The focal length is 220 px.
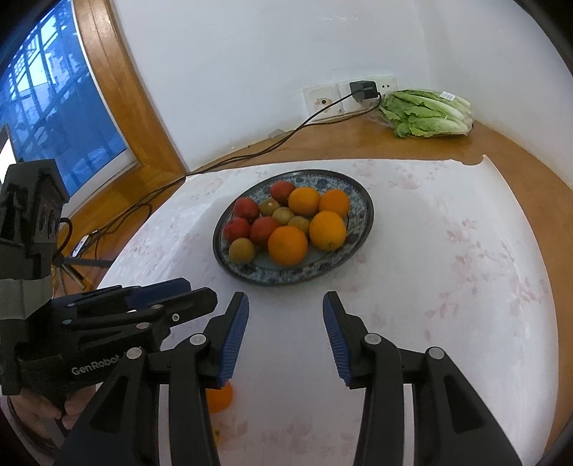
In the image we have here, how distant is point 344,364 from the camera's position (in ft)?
0.238

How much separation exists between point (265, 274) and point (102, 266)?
0.339 m

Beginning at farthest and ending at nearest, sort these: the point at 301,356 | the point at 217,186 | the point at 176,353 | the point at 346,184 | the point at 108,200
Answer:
the point at 108,200 → the point at 217,186 → the point at 346,184 → the point at 301,356 → the point at 176,353

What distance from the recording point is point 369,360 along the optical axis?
0.069 metres

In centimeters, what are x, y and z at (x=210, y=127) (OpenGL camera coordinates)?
(-17.8, 26.5, -44.4)

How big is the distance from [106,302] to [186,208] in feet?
0.834

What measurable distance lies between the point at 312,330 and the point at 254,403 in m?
0.074

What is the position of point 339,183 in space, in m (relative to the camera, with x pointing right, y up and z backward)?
(0.064, 0.070, -0.257)

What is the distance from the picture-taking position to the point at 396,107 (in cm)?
34.6

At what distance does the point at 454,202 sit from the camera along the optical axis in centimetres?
19.7

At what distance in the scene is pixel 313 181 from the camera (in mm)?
279

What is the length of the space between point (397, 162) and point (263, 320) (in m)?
0.278

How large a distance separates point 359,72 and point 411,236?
1.553ft

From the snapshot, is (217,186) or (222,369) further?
(217,186)

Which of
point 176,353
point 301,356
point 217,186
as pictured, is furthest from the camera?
point 217,186

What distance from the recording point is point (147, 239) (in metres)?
0.322

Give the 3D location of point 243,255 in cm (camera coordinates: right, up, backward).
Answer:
(-4.1, -1.4, -20.6)

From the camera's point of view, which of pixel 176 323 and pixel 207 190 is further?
pixel 207 190

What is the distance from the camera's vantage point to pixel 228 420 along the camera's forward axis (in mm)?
123

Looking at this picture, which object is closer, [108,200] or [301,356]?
[301,356]

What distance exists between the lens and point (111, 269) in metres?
0.292

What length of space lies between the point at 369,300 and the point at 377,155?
255 mm

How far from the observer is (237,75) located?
37.6 cm
